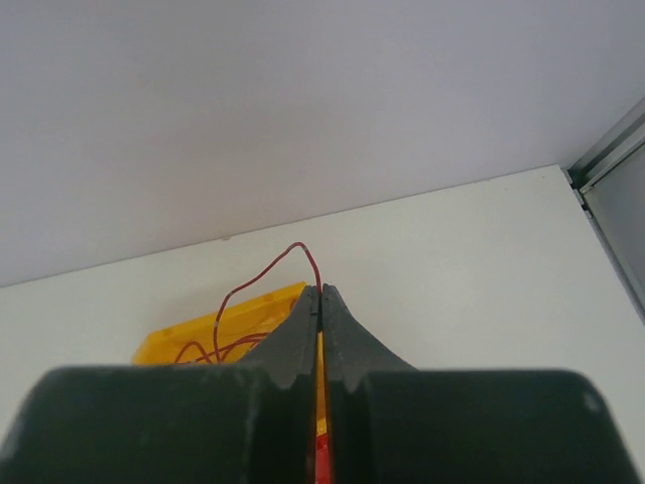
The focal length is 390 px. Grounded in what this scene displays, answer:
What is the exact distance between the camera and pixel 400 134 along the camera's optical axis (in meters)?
0.338

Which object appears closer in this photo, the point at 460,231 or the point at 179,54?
the point at 179,54

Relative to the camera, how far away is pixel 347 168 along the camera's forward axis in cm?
36.8

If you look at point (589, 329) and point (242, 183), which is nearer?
point (242, 183)

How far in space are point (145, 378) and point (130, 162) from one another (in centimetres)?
29.9

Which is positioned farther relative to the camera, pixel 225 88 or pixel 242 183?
pixel 242 183

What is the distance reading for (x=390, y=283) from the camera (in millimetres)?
418

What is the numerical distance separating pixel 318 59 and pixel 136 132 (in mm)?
131

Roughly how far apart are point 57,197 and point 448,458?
360mm

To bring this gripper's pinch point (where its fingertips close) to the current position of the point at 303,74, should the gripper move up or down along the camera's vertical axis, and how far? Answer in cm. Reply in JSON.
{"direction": "up", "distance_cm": 12.8}

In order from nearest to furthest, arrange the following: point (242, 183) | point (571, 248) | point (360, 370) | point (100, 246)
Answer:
point (360, 370)
point (242, 183)
point (100, 246)
point (571, 248)

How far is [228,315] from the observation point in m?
0.330

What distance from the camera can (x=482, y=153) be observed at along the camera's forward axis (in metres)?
0.400

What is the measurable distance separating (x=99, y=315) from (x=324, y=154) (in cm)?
29.0

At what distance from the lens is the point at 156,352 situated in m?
0.341

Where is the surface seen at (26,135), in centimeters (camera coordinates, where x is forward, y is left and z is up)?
(24.6, 18.8, 7.1)

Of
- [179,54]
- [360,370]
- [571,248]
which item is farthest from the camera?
[571,248]

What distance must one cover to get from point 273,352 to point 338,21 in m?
0.205

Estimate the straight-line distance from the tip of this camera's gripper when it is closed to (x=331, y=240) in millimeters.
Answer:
288

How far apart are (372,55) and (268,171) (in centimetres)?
13.5

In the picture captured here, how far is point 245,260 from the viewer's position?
1.409ft

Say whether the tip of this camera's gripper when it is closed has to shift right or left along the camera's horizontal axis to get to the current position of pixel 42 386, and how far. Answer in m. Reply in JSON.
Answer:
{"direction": "left", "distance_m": 0.023}

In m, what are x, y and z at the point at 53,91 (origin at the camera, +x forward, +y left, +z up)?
(0.221, 0.153, 0.088)

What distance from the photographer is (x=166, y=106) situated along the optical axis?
250mm

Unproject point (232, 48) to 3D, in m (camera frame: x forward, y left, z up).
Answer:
(0.222, 0.052, 0.113)

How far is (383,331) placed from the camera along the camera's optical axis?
40.1cm

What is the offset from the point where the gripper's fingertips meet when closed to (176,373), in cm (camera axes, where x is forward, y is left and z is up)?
(-11.6, 1.1, 0.7)
